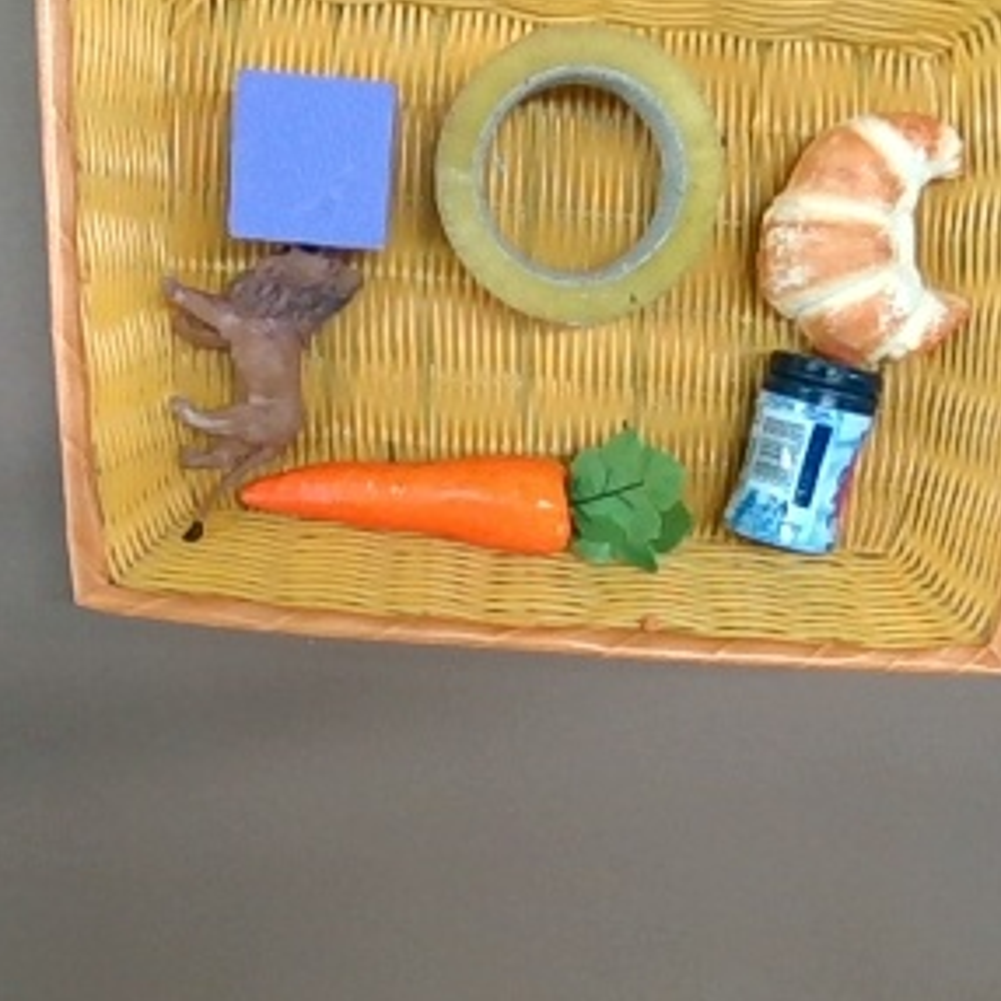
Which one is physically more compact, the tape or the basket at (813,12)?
The tape
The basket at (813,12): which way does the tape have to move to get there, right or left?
Right
